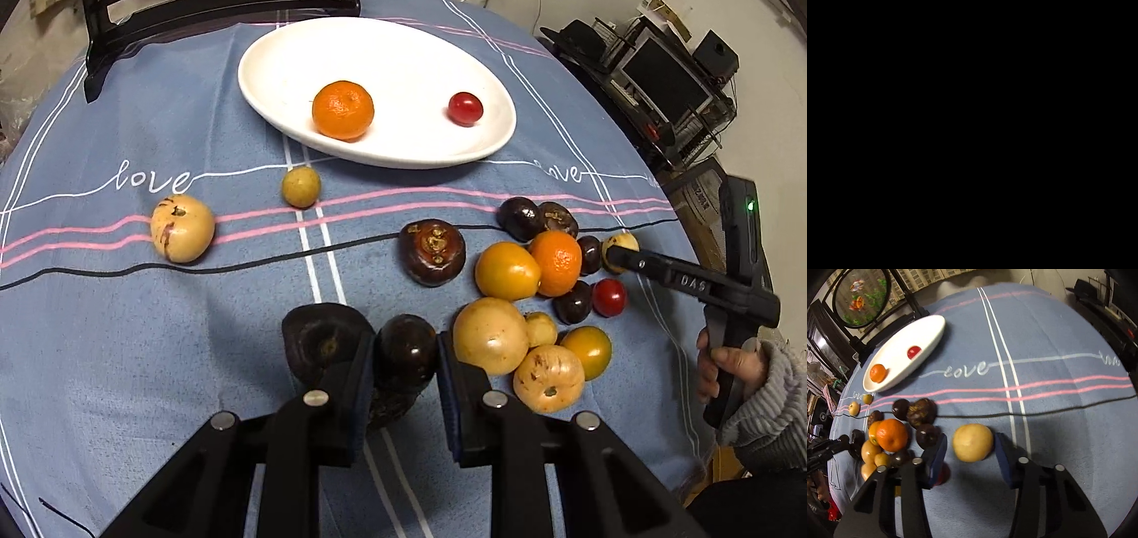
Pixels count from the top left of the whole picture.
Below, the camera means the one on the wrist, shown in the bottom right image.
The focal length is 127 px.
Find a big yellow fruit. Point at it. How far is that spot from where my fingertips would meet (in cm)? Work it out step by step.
Where the fingertips would meet: at (972, 439), depth ≈ 12.9 cm
Big yellow fruit: at (972, 443), depth ≈ 10.3 cm
Ahead = object depth − fingertip depth = 10.3 − 12.9 = -2.6 cm
Right of the fingertips ≈ 0.0 cm
Down from the fingertips ≈ -0.4 cm
Total distance = √(ahead² + right² + down²) = √((-2.6)² + 0.0² + (-0.4)²) = 2.6 cm
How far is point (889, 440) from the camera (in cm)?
12.9
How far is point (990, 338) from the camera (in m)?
0.189
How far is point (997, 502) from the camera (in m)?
0.094
